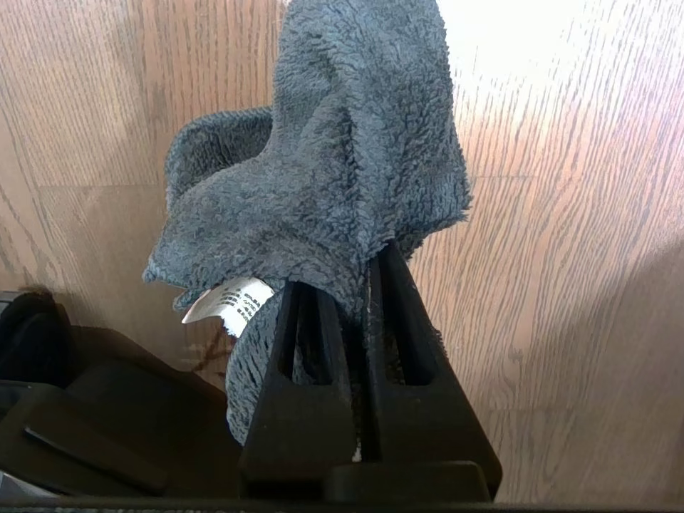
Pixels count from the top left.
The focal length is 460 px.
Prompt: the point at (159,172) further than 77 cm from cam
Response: No.

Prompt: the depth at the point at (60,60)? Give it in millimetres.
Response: Approx. 395 mm.

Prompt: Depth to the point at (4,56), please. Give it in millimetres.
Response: Approx. 391 mm.

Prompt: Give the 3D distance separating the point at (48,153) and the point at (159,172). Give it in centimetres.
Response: Approx. 11.1 cm.

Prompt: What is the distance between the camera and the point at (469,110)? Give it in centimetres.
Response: Approx. 43.3 cm.

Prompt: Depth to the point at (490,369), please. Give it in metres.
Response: Approx. 0.575 m.

